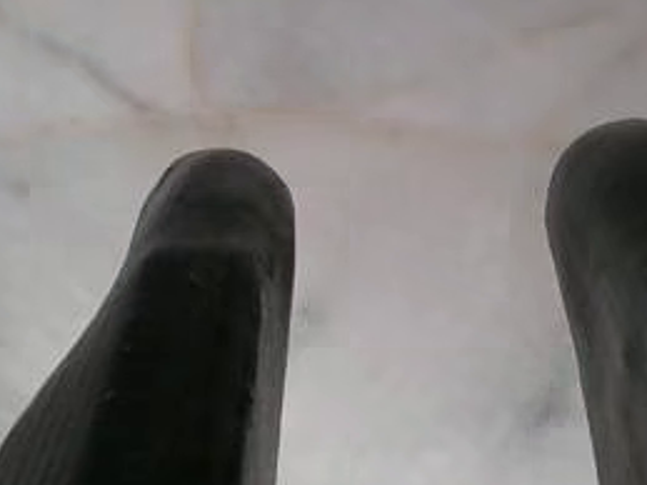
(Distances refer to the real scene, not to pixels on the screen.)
pixel (368,118) ↔ pixel (440,13) distance: 8cm.
depth to pixel (206,131): 67cm.
pixel (368,118) z-depth: 65cm.
viewer distance to pixel (440,13): 63cm.
